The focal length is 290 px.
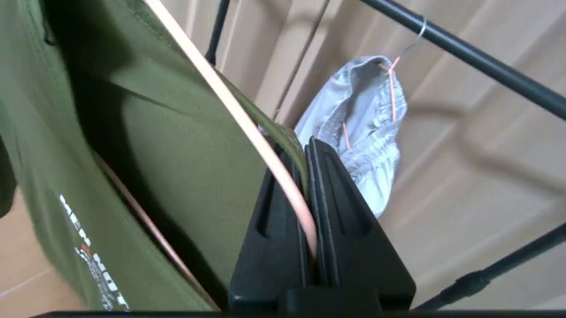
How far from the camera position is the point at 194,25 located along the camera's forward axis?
81.8 cm

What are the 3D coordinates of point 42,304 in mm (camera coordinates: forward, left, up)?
(868, 725, -446)

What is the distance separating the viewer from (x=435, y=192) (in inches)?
29.38

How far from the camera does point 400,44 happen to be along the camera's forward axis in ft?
2.02

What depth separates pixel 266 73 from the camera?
30.78 inches

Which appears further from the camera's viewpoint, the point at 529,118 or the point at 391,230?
the point at 391,230

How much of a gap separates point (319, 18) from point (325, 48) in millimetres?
65

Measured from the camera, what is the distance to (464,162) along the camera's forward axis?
0.67 metres

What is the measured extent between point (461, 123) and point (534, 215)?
0.27 meters

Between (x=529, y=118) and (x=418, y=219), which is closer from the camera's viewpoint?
(x=529, y=118)

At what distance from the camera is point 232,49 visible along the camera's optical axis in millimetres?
843

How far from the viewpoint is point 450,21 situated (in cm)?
55.2

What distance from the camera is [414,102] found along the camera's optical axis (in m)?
0.66

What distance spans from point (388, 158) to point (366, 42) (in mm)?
372

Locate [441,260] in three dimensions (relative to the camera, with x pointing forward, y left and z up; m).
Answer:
(0.832, -0.469, -0.298)

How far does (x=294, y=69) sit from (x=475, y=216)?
59.0 cm

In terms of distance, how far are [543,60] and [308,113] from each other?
1.546 feet

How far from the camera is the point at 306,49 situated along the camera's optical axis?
69.5cm

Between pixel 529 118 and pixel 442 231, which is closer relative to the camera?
pixel 529 118

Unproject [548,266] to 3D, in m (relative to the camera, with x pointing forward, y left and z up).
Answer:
(0.692, -0.650, -0.263)

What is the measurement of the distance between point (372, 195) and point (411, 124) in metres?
0.38
